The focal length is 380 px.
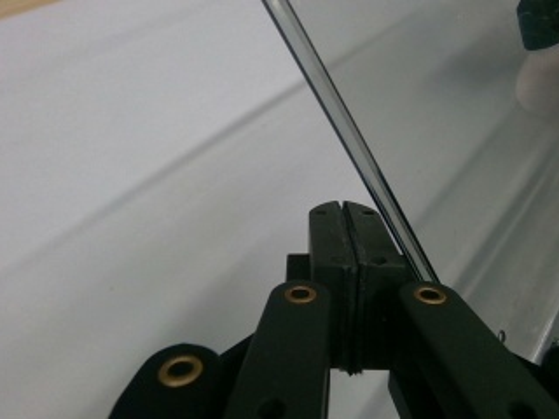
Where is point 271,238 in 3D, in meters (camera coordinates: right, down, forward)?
(-0.003, 0.012, 0.164)

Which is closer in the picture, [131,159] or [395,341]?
[395,341]

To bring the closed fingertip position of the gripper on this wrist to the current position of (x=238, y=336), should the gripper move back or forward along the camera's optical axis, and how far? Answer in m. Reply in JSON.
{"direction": "forward", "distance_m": 0.029}

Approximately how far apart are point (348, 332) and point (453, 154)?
16.1cm

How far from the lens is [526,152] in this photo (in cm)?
20.9

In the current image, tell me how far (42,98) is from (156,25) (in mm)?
88

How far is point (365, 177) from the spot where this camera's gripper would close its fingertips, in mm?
85

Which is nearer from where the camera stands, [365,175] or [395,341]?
[395,341]

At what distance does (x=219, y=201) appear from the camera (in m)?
0.17

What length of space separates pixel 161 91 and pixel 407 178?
0.468ft

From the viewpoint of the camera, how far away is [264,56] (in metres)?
0.24

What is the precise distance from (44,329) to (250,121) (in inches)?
5.11

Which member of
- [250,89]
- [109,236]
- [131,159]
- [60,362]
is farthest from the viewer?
[250,89]

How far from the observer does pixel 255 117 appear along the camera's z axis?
206mm

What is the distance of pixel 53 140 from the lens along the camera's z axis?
19.0 cm

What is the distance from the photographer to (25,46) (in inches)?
9.13

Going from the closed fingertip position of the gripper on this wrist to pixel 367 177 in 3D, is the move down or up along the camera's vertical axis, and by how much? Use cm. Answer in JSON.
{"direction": "up", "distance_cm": 2.3}

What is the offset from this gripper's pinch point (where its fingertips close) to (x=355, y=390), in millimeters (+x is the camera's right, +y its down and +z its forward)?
(8, 57, 20)

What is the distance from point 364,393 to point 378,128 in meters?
0.14

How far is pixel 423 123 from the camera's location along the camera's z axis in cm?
21.7

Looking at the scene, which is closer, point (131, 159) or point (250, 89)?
point (131, 159)

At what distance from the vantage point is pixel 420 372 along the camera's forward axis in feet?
0.20

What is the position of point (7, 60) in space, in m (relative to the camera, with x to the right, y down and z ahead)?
(-0.153, -0.085, 0.224)

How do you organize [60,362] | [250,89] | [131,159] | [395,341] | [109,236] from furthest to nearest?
[250,89], [131,159], [109,236], [60,362], [395,341]

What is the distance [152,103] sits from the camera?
0.685 feet

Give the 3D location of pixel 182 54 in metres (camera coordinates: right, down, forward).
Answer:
(-0.059, -0.095, 0.235)

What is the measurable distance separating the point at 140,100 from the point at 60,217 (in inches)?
3.07
